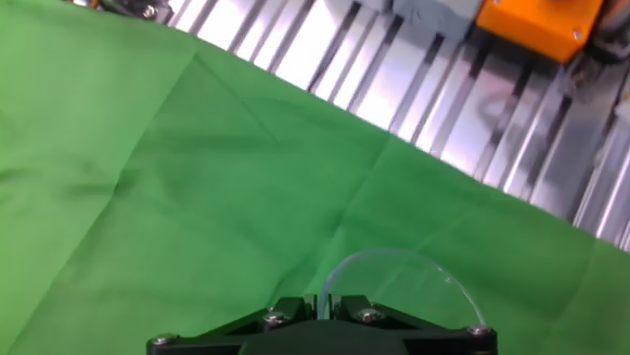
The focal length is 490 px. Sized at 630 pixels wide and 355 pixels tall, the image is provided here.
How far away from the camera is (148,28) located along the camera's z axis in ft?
1.413

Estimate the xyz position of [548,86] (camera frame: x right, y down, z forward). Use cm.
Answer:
(19.9, -7.8, 41.2)

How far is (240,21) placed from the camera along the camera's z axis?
1.442ft

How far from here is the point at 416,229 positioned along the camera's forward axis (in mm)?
391

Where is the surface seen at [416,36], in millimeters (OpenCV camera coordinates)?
(90, -124, 428)

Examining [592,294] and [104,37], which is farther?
[104,37]

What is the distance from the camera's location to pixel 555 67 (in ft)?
1.351

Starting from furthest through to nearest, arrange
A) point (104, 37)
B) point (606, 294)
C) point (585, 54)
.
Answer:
point (104, 37)
point (585, 54)
point (606, 294)

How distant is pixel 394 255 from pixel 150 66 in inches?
10.29

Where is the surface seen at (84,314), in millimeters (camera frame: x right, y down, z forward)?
(-180, 106, 392)

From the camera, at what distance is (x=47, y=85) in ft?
1.420

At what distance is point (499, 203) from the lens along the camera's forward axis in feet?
1.283

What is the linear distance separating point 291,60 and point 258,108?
5.3cm

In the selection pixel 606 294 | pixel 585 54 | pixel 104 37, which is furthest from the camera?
pixel 104 37

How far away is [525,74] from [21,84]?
43.6 centimetres

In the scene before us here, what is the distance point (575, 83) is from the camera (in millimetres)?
405

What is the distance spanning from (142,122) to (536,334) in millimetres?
358

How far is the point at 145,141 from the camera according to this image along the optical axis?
16.38 inches

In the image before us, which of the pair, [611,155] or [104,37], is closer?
[611,155]

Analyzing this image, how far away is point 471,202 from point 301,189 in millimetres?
138

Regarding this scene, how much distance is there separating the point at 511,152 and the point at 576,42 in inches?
3.81

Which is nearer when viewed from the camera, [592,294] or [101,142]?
[592,294]

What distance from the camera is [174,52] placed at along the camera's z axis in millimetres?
428
